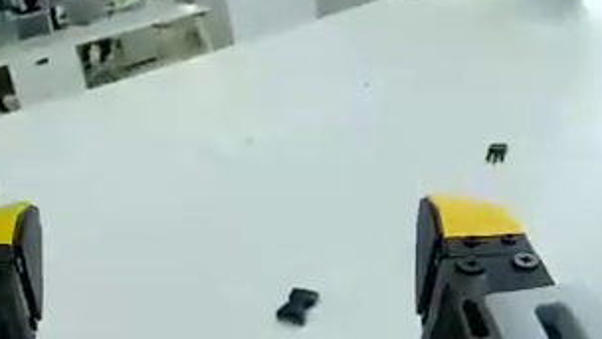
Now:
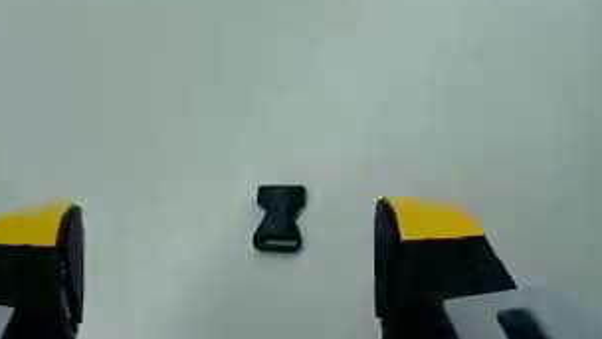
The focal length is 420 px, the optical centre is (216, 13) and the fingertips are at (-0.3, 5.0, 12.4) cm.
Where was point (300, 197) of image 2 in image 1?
[315, 298]
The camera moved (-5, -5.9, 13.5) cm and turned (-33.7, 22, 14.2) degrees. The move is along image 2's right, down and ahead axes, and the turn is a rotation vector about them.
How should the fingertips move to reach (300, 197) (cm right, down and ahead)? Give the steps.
Same point in image 1: (315, 298)
Lens distortion: too large to triangulate
Depth ≈ 16.1 cm
Right of the camera ≈ 3.5 cm
Down from the camera ≈ 7.7 cm
From the fingertips = (right, down, depth) - fingertips = (3.5, 7.7, 16.1) - (-0.3, 5.0, 12.4) = (3.8, 2.7, 3.7) cm
Between the fingers? no
